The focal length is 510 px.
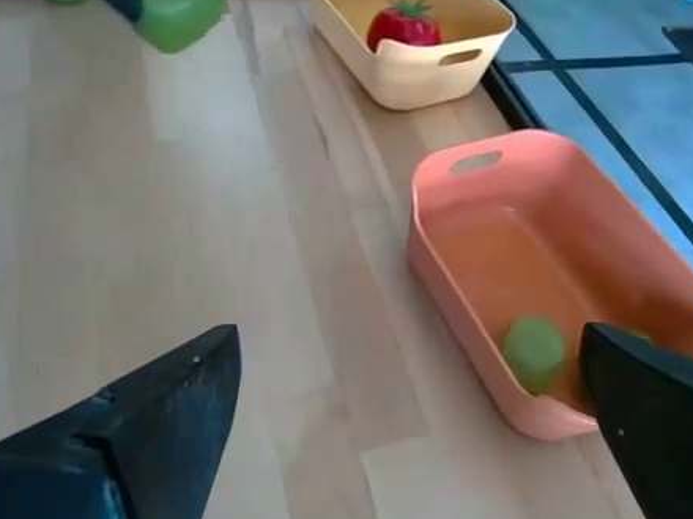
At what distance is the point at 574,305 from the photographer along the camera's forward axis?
1.250 feet

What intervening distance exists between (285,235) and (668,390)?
32.8 centimetres

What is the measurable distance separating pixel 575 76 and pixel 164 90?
2277 millimetres

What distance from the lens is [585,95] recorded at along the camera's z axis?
2.20 metres

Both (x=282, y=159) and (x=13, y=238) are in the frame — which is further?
(x=282, y=159)

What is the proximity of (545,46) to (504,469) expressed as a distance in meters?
2.53

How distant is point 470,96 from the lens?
52.3 cm

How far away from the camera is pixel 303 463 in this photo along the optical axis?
294 millimetres

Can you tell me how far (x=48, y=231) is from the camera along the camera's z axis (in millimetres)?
363

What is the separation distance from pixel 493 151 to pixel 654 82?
2.51 metres

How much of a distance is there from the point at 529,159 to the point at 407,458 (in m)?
0.24

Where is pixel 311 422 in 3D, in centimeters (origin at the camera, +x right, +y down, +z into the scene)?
(-2.1, 9.9, 30.9)

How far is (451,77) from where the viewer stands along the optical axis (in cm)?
47.2

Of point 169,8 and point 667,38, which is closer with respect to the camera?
point 169,8

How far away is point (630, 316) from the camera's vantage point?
0.36 m

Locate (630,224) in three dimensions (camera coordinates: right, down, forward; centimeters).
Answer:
(19.6, -2.4, 34.7)

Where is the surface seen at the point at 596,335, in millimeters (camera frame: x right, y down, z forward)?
(49, 15, 99)

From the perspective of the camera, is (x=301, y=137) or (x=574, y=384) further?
(x=301, y=137)

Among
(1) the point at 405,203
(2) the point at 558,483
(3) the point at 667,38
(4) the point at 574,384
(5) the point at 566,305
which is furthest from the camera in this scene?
(3) the point at 667,38

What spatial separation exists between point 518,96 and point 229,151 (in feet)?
0.96

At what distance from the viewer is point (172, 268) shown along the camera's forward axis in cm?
35.9

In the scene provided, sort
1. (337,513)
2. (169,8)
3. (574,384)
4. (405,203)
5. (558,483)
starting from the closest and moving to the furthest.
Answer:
(169,8) < (337,513) < (558,483) < (574,384) < (405,203)

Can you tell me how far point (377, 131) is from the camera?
473 millimetres
